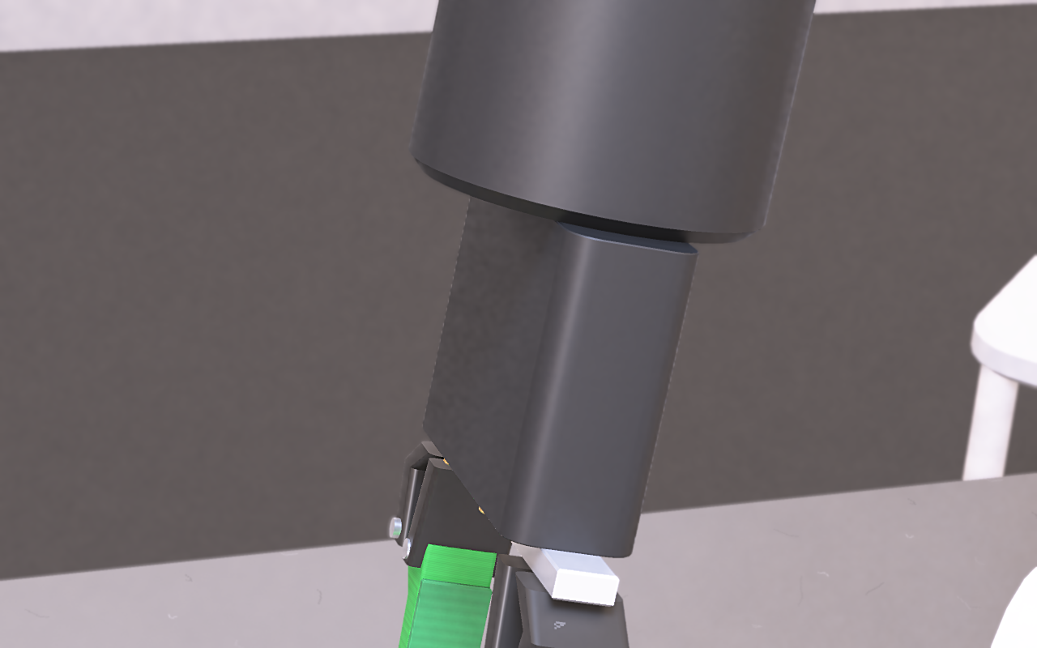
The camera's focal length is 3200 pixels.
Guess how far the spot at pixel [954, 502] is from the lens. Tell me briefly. Looks like 1.38 m.
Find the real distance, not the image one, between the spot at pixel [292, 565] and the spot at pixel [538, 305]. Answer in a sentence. My estimate is 0.71 m.
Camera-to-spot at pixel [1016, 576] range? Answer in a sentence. Its depth is about 1.34 m.
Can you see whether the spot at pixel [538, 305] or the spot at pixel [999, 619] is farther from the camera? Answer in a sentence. I'd go with the spot at pixel [999, 619].
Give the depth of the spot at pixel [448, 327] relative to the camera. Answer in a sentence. That's 0.67 m.
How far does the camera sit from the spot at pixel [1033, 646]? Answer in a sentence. The depth is 1.06 m.
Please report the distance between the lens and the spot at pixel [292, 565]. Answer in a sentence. The camera is 1.30 m from the spot at pixel [292, 565].
